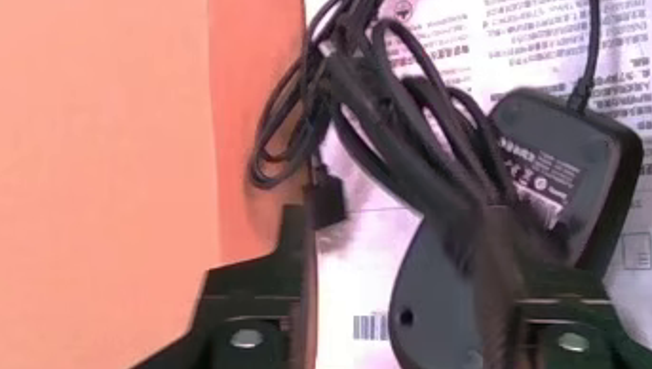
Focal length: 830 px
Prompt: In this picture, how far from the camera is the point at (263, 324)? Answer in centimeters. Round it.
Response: It's 13 cm away.

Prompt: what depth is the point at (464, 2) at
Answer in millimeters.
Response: 274 mm, roughly.

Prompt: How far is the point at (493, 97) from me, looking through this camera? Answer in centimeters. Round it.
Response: I'd estimate 27 cm.

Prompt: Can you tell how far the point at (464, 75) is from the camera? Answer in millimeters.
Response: Somewhere near 273 mm.

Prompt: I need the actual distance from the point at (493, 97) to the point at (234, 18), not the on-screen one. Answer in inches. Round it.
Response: That's roughly 4 in.

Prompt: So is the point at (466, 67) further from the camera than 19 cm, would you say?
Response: yes

